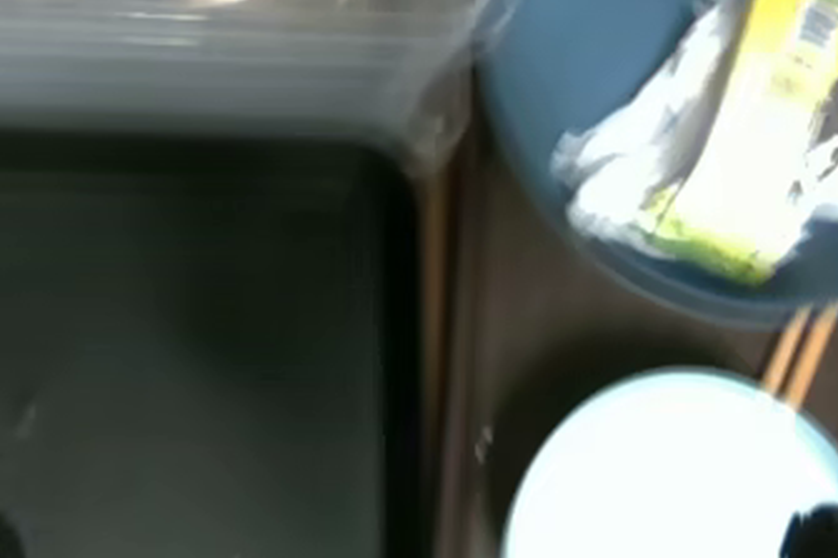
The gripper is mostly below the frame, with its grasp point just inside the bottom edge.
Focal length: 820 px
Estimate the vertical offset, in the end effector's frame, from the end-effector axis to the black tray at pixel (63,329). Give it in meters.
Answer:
0.075m down
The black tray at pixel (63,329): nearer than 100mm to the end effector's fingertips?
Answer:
no
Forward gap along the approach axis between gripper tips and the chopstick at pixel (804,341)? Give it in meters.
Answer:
0.214m
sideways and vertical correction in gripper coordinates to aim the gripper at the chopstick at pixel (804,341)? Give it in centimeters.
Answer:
16.5cm right / 10.2cm down
